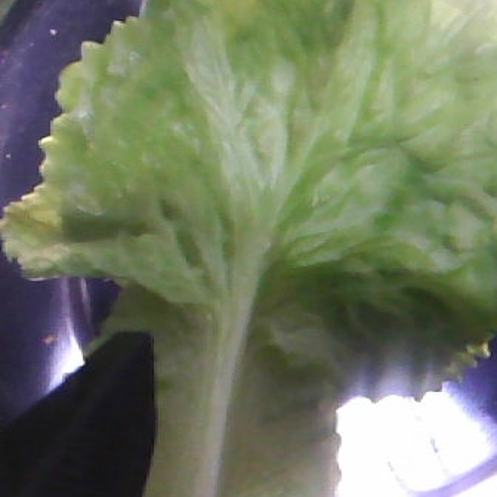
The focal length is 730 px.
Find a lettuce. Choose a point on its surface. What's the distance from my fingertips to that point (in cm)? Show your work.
Where the fingertips would meet: at (327, 373), depth ≈ 12.0 cm
Lettuce: at (321, 160), depth ≈ 13.9 cm
Ahead = object depth − fingertip depth = 13.9 − 12.0 = 1.9 cm
Right of the fingertips ≈ -0.1 cm
Down from the fingertips ≈ -3.6 cm
Total distance = √(ahead² + right² + down²) = √(1.9² + (-0.1)² + (-3.6)²) = 4.1 cm
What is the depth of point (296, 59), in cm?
12.8
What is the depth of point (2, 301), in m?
0.157
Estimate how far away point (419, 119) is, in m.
0.140
